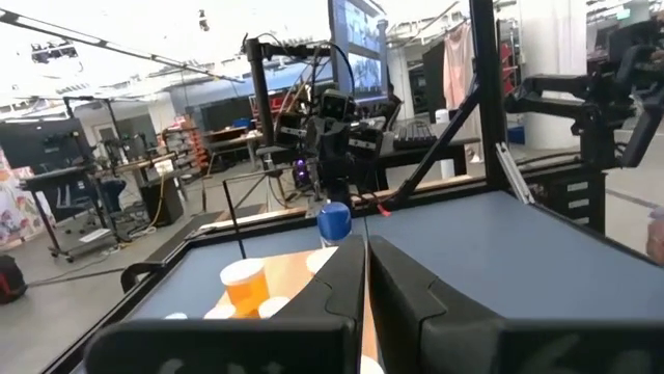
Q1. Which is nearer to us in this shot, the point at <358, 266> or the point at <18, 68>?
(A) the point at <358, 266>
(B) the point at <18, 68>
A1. A

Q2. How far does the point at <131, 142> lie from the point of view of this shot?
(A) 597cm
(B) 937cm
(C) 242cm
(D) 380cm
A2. D

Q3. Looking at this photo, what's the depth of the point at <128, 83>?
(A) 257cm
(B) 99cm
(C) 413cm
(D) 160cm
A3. C

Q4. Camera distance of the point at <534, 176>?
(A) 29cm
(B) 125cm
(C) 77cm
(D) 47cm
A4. C

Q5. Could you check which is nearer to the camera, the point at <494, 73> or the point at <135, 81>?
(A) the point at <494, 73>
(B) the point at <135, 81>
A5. A

